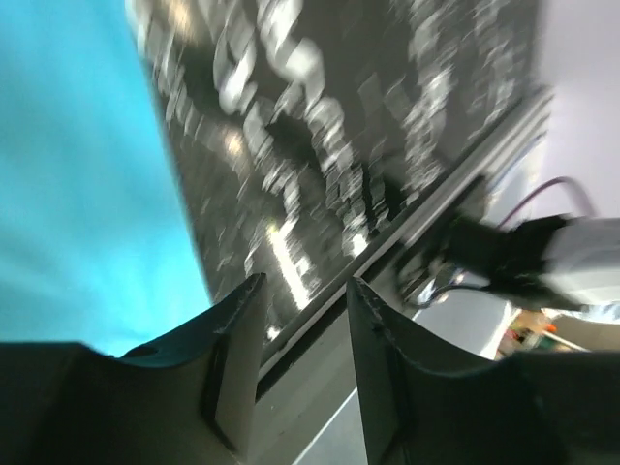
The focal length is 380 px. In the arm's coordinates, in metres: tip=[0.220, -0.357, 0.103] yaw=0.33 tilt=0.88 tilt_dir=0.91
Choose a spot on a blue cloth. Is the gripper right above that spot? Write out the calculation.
Blue cloth: at (100, 268)
Where the gripper would land: (185, 219)
Error right in the picture: about -0.048 m
Error up in the picture: about -0.013 m
Picture right, in the arm's axes = (cos(yaw), sin(yaw)) = (cos(0.33), sin(0.33)) = (0.946, 0.324)
Picture up, in the arm's axes = (-sin(yaw), cos(yaw)) = (-0.324, 0.946)
Move = error right * picture right + error up * picture up = -0.048 * (0.946, 0.324) + (-0.013) * (-0.324, 0.946) = (-0.041, -0.028) m
Target = tip + move = (0.220, -0.357) + (-0.041, -0.028) = (0.179, -0.385) m
Length of the move = sqrt((-0.041)^2 + (-0.028)^2) = 0.050 m
Lined up (within 0.02 m)? 0.050 >= 0.02, so no
